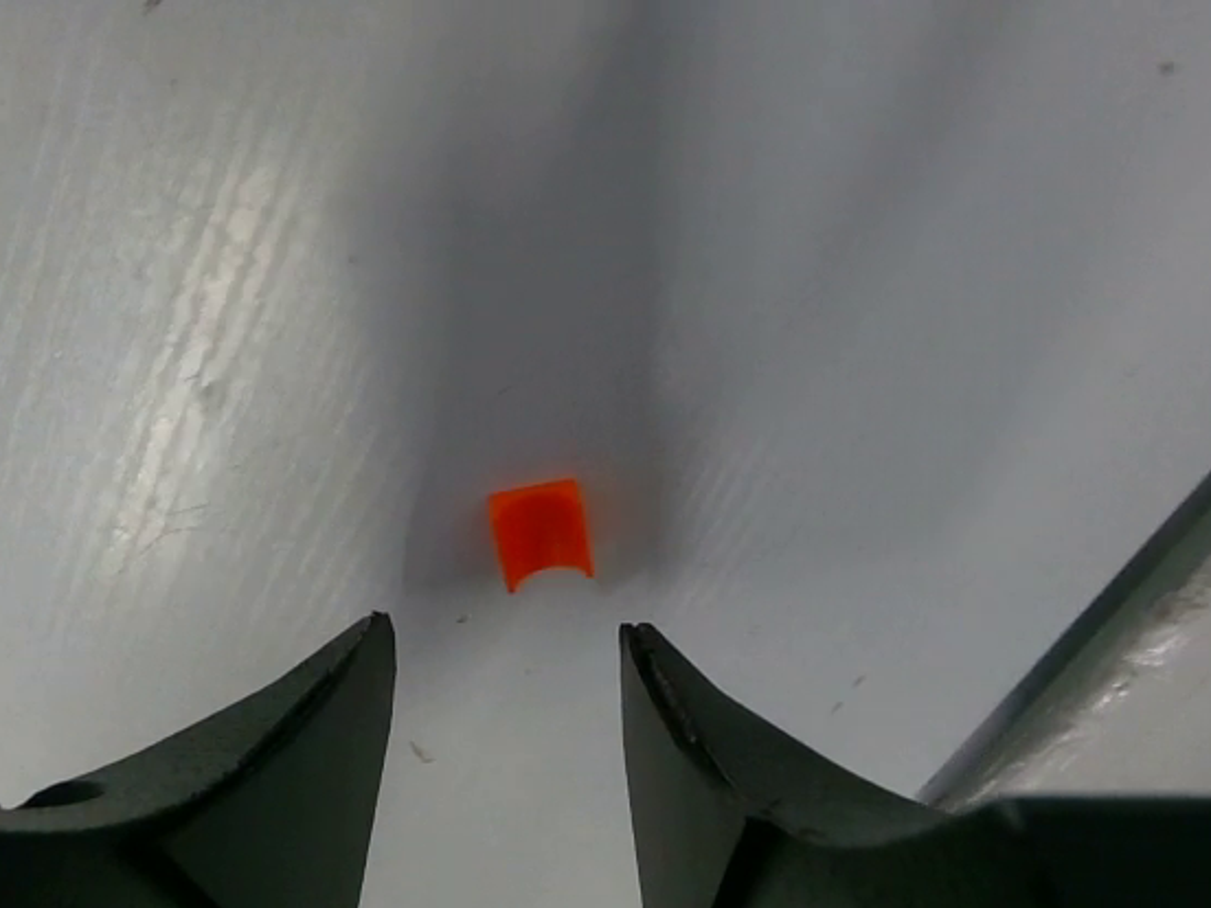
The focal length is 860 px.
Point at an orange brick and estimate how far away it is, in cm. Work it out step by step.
Pixel: (538, 534)
Edges: (491, 543), (588, 525)
Size in the image = sqrt((588 - 491)^2 + (543 - 525)^2) = 99 px
Physical size ≈ 1.8 cm
Depth = focal length * physical size / size in the image = 860 * 1.8 / 99 = 15.6 cm
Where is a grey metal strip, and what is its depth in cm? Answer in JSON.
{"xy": [1135, 661], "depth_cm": 17.6}
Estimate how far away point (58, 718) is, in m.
0.170
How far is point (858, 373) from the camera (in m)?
0.147
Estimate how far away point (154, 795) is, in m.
0.072
